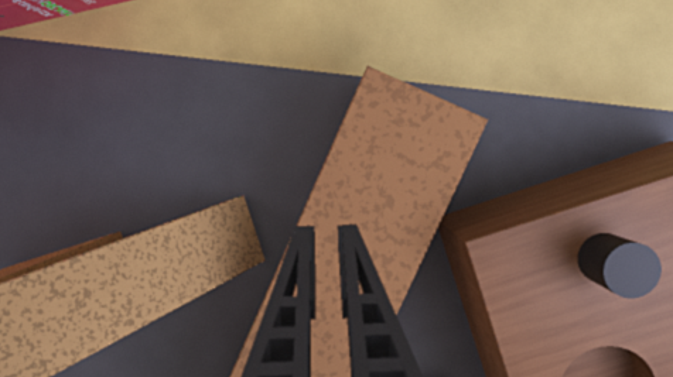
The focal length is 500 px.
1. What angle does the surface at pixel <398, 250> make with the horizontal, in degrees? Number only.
0
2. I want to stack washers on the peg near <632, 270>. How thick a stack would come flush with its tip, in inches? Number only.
0.9
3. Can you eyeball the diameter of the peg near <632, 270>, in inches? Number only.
1.0
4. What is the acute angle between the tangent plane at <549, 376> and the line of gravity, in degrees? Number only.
90
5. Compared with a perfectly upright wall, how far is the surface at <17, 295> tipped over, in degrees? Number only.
34
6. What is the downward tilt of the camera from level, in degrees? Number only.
85
